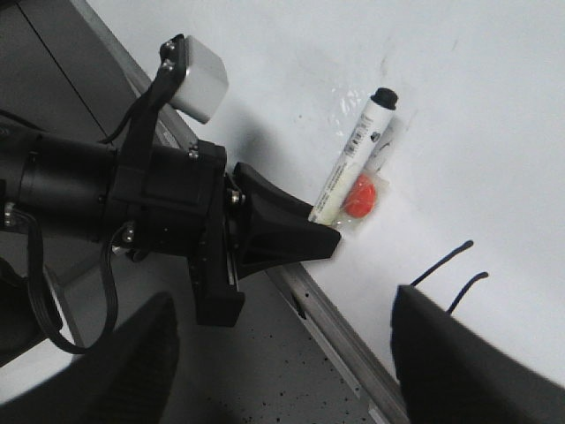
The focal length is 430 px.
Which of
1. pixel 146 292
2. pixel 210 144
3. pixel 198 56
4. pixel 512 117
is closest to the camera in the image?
pixel 198 56

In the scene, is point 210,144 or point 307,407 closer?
point 210,144

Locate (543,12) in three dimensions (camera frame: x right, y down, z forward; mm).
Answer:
(128, -95, 217)

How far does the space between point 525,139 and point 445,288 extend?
3.56 inches

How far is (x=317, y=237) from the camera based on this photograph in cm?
27.3

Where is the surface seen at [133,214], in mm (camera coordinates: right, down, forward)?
(-79, 6, 226)

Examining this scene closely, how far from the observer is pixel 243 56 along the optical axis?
368mm

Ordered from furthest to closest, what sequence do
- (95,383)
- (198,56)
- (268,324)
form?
(268,324), (198,56), (95,383)

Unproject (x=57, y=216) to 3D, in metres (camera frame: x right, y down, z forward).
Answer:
(-0.114, 0.007, 0.218)

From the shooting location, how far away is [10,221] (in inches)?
8.36

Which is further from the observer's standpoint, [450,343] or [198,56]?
[198,56]

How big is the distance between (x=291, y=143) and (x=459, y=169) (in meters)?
0.128

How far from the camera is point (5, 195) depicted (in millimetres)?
207

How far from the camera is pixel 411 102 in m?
0.263

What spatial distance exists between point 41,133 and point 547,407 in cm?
23.5

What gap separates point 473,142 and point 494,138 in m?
0.011

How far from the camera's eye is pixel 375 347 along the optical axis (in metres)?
0.275

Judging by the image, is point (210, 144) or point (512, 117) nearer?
point (512, 117)

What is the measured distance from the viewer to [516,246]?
8.77 inches

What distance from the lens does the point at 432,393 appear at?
8.8 cm

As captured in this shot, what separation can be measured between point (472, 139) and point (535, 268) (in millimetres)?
74

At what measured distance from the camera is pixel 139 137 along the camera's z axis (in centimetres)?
22.1

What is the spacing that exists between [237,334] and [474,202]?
1.070 metres
